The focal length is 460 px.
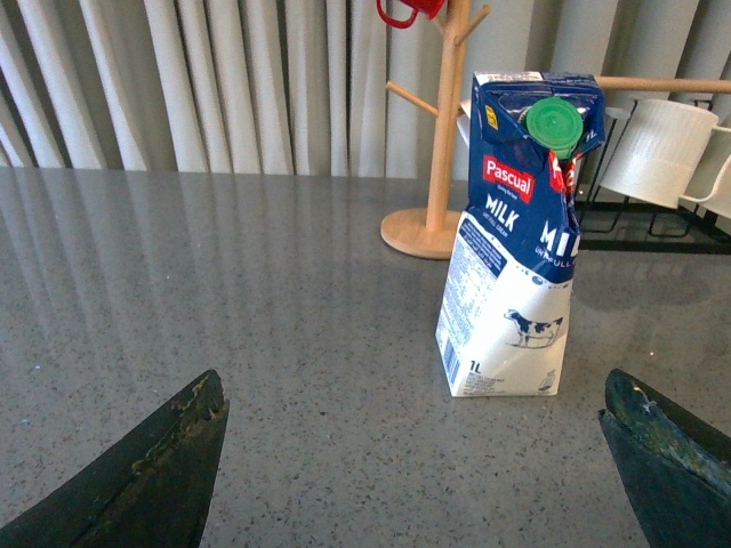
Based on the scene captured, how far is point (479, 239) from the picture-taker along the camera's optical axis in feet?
0.972

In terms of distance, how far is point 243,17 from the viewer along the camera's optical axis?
0.638 m

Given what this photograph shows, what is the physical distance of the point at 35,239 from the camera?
529 mm

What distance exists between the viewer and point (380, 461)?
0.876 feet

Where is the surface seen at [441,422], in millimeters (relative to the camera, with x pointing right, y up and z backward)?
(49, -92, -295)

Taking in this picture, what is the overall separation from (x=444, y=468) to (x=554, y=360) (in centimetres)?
10.1

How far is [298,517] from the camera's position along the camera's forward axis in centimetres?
23.6

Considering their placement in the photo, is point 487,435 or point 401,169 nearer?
point 487,435

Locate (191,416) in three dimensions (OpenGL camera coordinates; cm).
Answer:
(-3.1, -2.4, -8.2)

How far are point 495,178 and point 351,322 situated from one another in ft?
0.581

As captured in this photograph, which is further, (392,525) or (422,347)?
(422,347)

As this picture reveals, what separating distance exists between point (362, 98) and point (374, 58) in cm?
5.7

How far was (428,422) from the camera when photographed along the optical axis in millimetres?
295

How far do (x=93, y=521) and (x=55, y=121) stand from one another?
884 millimetres

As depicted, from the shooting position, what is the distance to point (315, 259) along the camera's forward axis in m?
0.495

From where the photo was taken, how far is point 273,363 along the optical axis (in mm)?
343

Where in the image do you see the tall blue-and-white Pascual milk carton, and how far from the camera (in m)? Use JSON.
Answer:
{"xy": [512, 263], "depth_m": 0.261}

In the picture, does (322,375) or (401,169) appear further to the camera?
(401,169)
